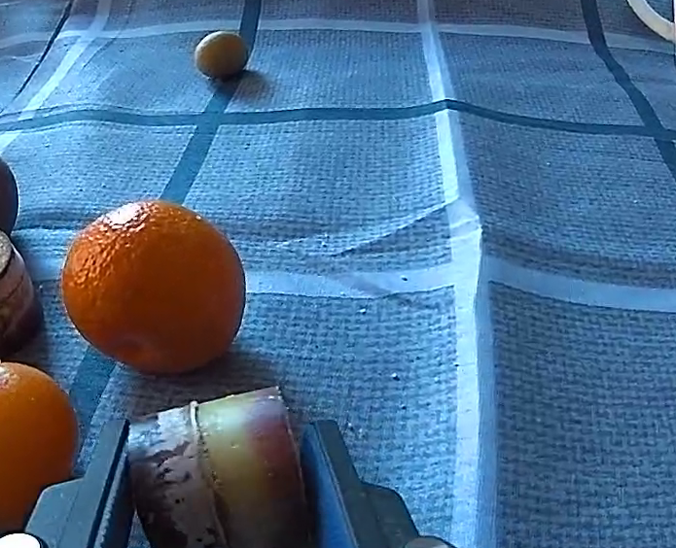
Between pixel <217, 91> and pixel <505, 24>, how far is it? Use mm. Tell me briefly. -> Pixel <505, 24> and pixel <217, 91> sit about 174 mm from each other.
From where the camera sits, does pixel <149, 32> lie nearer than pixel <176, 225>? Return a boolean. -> false
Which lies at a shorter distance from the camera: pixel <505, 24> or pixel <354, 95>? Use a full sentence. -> Of pixel <505, 24> and pixel <354, 95>, the one in front from the camera's view is pixel <354, 95>.
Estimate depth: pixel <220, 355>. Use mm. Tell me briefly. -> Judging by eye, pixel <220, 355> is 149 mm from the camera.
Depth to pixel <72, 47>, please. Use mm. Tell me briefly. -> From the lens, pixel <72, 47> is about 323 mm away.
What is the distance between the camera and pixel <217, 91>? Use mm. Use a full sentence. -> From the viewpoint of this photo, pixel <217, 91> is 283 mm away.
